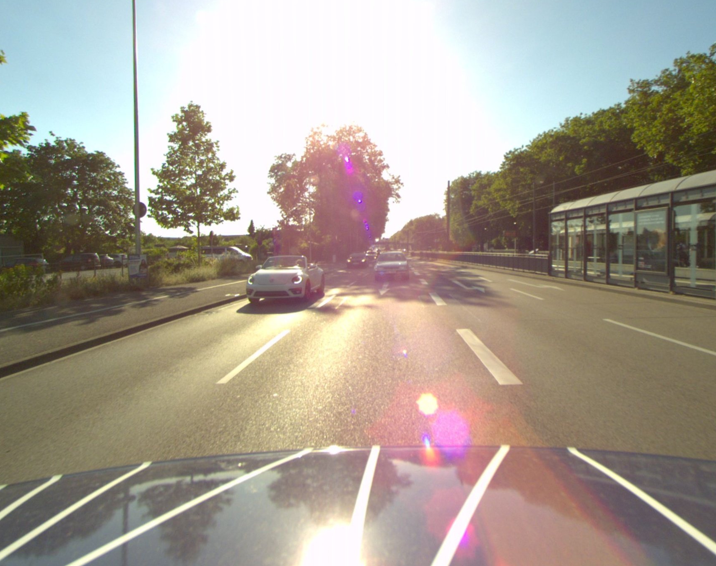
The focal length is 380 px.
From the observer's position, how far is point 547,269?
1687 centimetres

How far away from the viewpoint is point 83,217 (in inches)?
1735

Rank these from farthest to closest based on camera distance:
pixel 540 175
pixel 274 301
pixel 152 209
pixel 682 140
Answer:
1. pixel 540 175
2. pixel 682 140
3. pixel 152 209
4. pixel 274 301

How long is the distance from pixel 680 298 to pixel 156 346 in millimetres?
12389

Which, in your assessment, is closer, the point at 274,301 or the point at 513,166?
the point at 274,301

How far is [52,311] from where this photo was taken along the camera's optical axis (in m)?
10.3

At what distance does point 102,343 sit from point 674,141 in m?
36.5

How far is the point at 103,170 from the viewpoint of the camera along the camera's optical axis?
1829 inches

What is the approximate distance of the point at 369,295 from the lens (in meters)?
14.0

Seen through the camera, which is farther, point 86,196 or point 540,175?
point 540,175

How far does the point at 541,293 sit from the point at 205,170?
56.0 feet

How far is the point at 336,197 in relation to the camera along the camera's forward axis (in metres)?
42.9

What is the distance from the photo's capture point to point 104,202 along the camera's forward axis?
4604cm

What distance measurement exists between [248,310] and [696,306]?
11428 millimetres

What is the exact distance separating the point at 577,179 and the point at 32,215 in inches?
2521

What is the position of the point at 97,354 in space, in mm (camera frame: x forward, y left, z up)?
(6854, 4402, -1192)

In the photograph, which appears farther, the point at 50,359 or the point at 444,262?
the point at 444,262

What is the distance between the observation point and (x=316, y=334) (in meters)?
7.76

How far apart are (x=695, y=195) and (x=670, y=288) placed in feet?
8.18

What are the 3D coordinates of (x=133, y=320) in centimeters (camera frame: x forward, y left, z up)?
(925, 516, -83)

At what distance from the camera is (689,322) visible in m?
7.65

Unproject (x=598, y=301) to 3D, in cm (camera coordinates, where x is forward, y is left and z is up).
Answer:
(1079, -701, -51)

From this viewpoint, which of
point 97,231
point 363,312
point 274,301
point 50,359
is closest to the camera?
point 50,359
